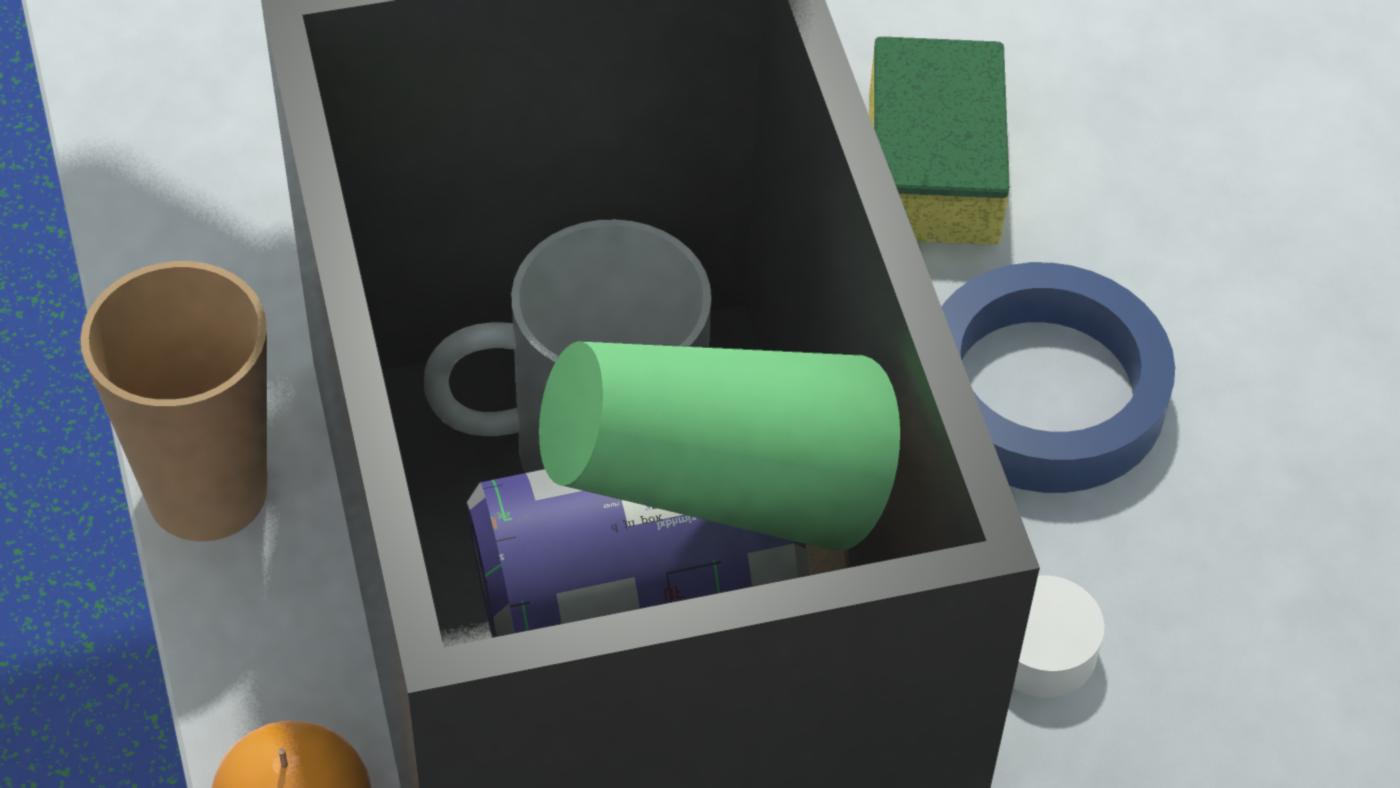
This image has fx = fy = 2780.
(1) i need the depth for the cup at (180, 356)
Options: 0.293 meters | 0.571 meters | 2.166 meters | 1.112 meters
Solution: 1.112 meters
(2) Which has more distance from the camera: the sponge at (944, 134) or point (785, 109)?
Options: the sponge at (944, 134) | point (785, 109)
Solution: the sponge at (944, 134)
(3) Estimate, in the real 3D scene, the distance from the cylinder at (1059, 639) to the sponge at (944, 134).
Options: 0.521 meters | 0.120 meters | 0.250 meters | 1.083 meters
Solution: 0.250 meters
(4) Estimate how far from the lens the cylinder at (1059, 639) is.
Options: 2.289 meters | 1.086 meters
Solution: 1.086 meters
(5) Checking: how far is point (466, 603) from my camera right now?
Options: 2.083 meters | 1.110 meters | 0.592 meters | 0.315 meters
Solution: 1.110 meters
